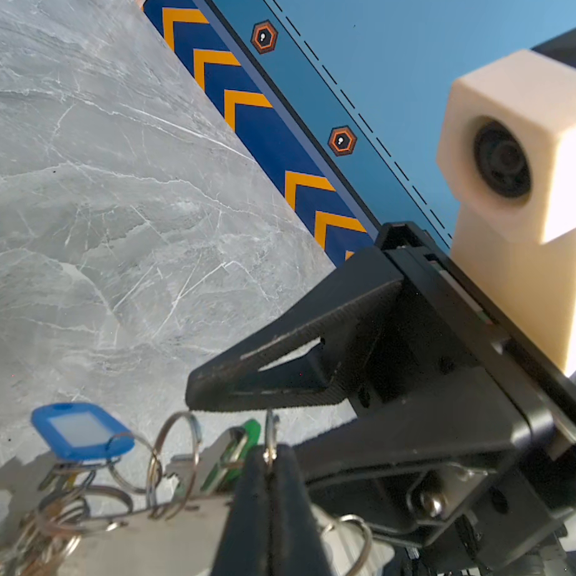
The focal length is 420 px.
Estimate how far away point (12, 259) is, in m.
0.301
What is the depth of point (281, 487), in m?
0.078
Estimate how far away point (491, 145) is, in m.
0.098
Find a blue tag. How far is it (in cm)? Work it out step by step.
Pixel: (81, 432)
Opposite edges: (39, 433), (132, 433)
Size in pixels = 132 − 39 = 93 px
Physical size ≈ 3.0 cm
Distance from the camera = focal length × physical size / size in pixels = 420 × 3.0 / 93 = 13.5 cm
